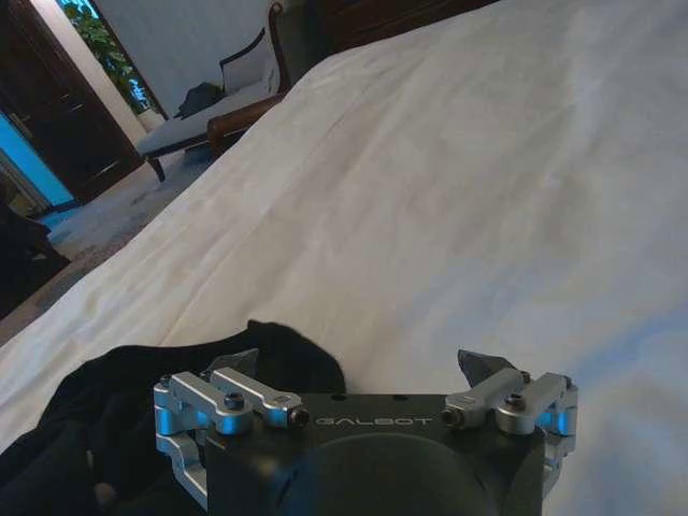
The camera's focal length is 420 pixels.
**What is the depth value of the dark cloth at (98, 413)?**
Approximately 32.4 centimeters

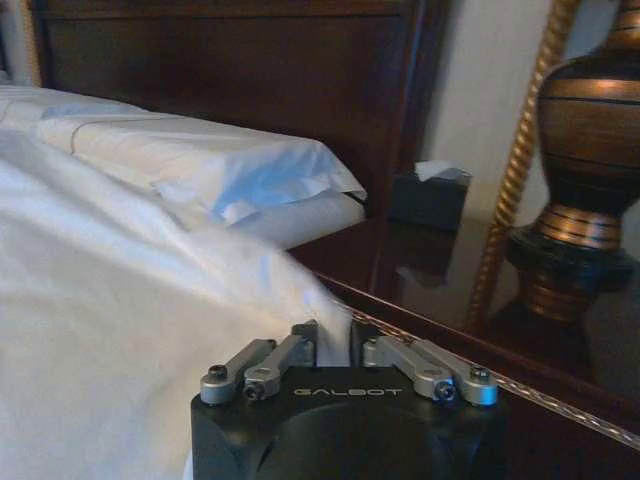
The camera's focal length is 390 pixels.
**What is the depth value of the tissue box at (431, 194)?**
Approximately 64.4 centimeters

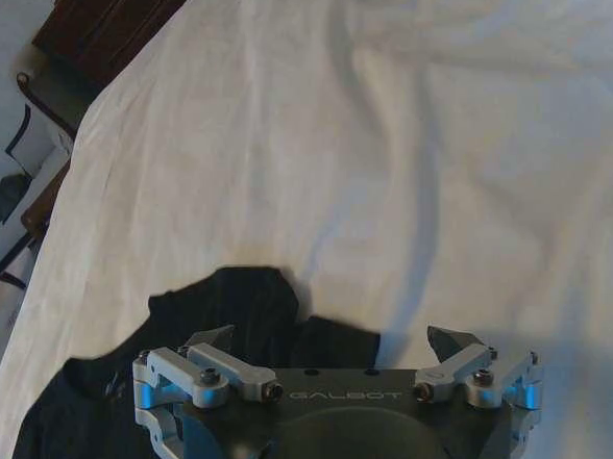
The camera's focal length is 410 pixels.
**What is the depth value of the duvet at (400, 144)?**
Approximately 31.8 centimeters

